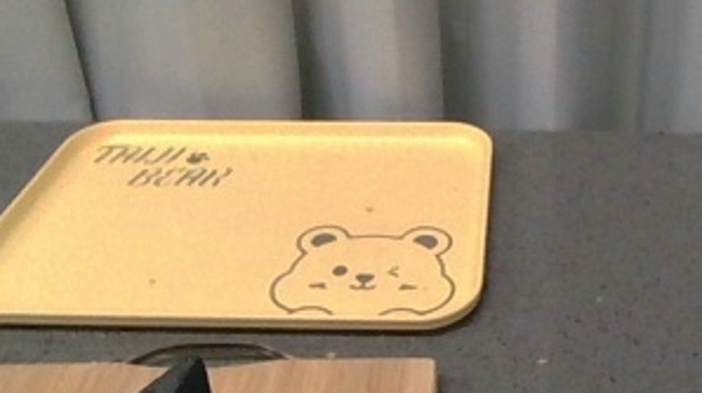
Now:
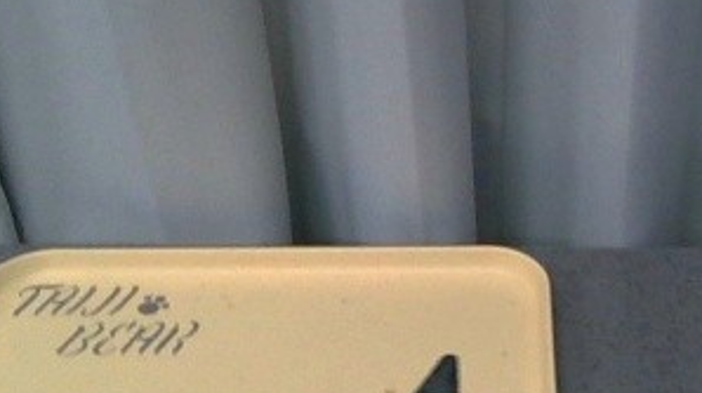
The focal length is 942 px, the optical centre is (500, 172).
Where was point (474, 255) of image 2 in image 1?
[437, 128]
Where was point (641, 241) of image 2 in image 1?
[569, 125]
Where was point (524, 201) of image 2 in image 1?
[483, 96]
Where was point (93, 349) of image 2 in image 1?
[153, 182]
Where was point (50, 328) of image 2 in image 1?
[122, 170]
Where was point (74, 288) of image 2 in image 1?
[138, 147]
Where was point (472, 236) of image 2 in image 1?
[439, 117]
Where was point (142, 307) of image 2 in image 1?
[189, 159]
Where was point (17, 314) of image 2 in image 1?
[97, 162]
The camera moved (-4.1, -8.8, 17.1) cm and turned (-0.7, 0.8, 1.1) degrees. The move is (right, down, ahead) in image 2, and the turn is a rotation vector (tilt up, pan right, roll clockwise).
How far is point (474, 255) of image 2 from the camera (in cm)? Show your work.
Same point in image 1: (437, 128)
Lens distortion: small
With the camera's turn undone = (437, 128) rotated by (0.7, -0.8, -1.1) degrees = (423, 118)
Shift in y = 118 − 255 = -137 px
Pixels from centre = 118 − 172 = -54 px
Depth = (focal length × move down − pixels from centre × move ahead) ÷ shift = (942 × (-8.8) − (-54) × 17.1) ÷ (-137) = (-8289.6 − (-923.4)) ÷ (-137) = -7366.2 ÷ (-137) = 53.8 cm
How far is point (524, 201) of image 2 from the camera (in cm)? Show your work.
Same point in image 1: (483, 96)
Lens distortion: small
With the camera's turn undone = (483, 96) rotated by (0.7, -0.8, -1.1) degrees = (468, 85)
Shift in y = 85 − 201 = -116 px
Pixels from centre = 85 − 172 = -87 px
Depth = (focal length × move down − pixels from centre × move ahead) ÷ shift = (942 × (-8.8) − (-87) × 17.1) ÷ (-116) = (-8289.6 − (-1487.7)) ÷ (-116) = -6801.9 ÷ (-116) = 58.6 cm
